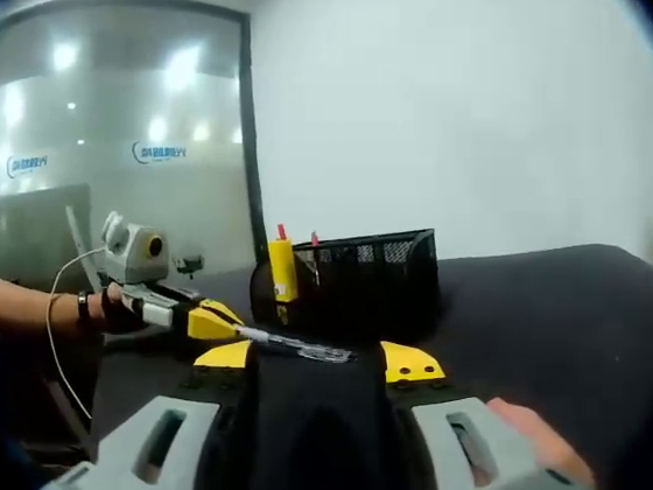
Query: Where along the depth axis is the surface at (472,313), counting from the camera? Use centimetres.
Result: 23.7
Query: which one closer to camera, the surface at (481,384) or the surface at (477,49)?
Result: surface at (481,384)
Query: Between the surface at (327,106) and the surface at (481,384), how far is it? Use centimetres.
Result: 84.3
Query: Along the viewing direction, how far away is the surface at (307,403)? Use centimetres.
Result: 14.8
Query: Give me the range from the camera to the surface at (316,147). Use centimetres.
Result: 80.6
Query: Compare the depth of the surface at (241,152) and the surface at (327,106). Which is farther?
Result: surface at (241,152)
